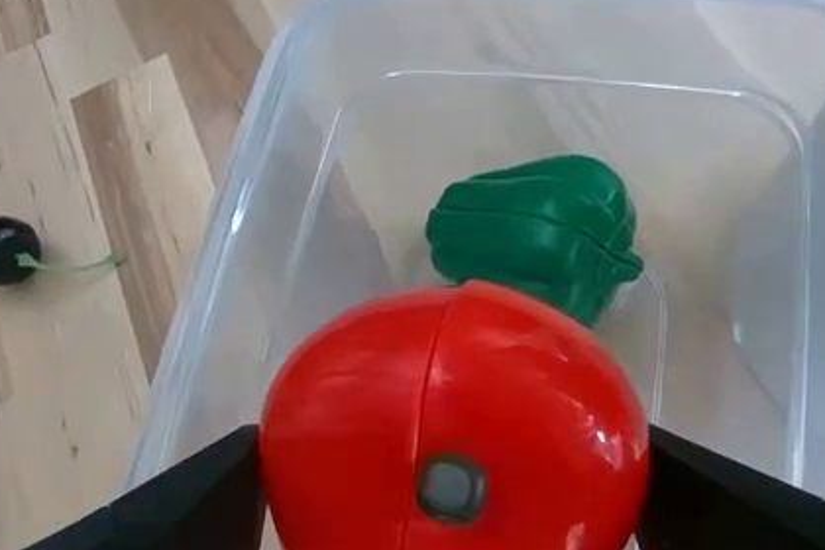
### Tracing a straight line with your finger from the green stem at pixel (114, 260) toward the tupperware at pixel (739, 91), do you move right or left?
[a] left
[b] right
b

### Suppose the tupperware at pixel (739, 91) and the green toy pepper at pixel (533, 222) swapped spots. In the image, which side of the green toy pepper at pixel (533, 222) would the tupperware at pixel (739, 91) then be on: left or right?
[a] left
[b] right
a

### Measuring how far the green toy pepper at pixel (533, 222) is from the green stem at pixel (114, 260), with the tape's end hooked on the green toy pepper at pixel (533, 222), which way does the tape run across the photo: left or right?
[a] left
[b] right
a

